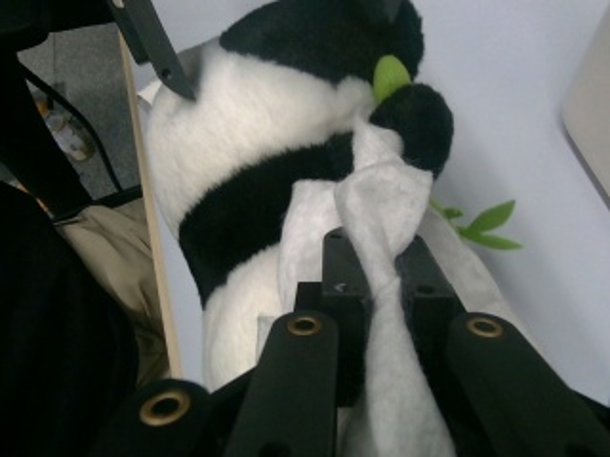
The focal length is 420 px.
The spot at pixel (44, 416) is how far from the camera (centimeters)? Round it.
31
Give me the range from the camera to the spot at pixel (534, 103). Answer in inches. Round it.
11
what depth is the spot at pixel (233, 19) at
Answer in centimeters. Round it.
38
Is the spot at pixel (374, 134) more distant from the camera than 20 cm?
Nope.
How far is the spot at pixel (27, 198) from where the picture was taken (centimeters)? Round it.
40
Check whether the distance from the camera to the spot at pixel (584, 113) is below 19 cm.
Nope.
